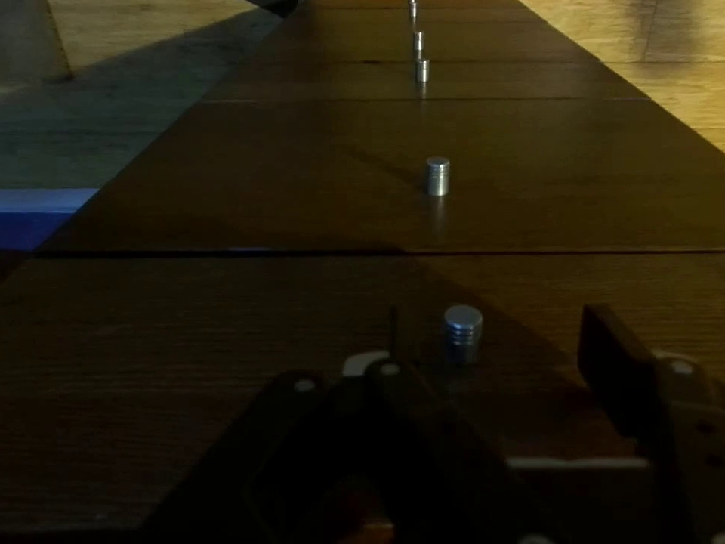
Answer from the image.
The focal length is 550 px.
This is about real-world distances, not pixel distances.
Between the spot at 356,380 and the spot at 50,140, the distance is 140 cm.
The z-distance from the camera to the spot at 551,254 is 23 cm.
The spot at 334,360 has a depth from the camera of 18 cm.
